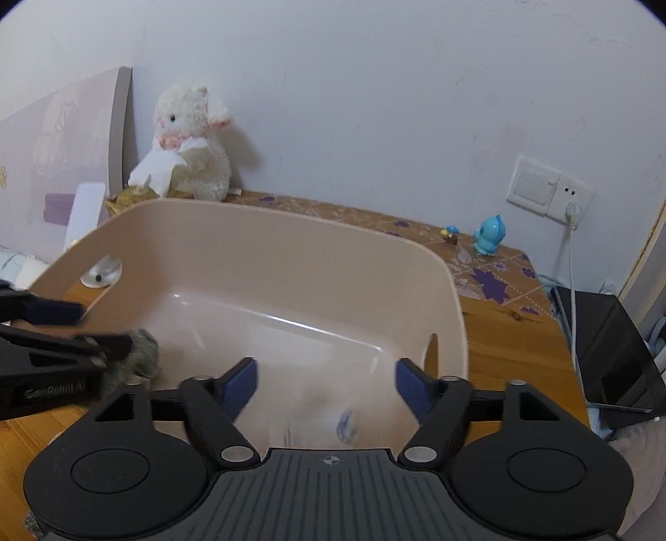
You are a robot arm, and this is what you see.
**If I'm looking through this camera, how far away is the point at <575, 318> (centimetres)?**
roughly 39.2 cm

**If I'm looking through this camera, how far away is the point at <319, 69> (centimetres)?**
roughly 41.3 cm

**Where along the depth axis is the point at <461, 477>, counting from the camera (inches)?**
roughly 1.9 in

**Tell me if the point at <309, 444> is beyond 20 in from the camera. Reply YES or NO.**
NO

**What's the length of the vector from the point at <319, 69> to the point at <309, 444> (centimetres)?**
roughly 51.9 cm

